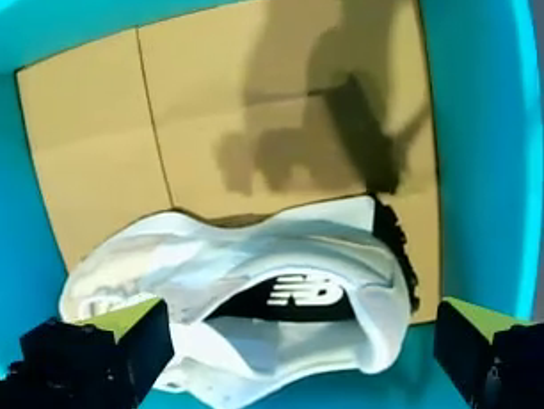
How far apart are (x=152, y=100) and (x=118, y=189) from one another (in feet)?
0.27

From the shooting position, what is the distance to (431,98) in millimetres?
245

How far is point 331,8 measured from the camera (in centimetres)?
23.4

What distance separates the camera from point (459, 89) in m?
0.19

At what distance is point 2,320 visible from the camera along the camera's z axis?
0.25 m

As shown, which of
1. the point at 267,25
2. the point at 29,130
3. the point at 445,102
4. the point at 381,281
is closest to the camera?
the point at 381,281

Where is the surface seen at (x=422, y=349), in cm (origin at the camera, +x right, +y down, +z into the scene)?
(11.8, 12.1, 27.4)

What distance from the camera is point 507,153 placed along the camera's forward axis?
142 millimetres

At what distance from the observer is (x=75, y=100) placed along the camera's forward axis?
11.20 inches

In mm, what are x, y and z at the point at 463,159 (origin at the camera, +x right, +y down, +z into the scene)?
(114, -25, 204)

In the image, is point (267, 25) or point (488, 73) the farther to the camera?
point (267, 25)

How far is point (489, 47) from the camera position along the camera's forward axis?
0.443ft

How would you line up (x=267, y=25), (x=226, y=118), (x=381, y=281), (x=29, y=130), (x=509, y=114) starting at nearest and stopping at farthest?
(x=509, y=114)
(x=381, y=281)
(x=267, y=25)
(x=226, y=118)
(x=29, y=130)

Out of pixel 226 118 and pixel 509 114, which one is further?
pixel 226 118

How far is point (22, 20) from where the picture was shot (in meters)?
0.16

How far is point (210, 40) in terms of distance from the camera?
25.4 centimetres

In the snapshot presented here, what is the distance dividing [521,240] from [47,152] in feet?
1.20

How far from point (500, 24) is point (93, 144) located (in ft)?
1.00

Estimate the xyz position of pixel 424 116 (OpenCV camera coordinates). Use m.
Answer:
(0.109, -0.062, 0.250)

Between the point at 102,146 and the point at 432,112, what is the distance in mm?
265

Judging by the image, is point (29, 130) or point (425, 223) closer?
point (425, 223)

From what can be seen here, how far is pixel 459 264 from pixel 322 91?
0.514 ft

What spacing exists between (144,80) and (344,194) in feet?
0.58
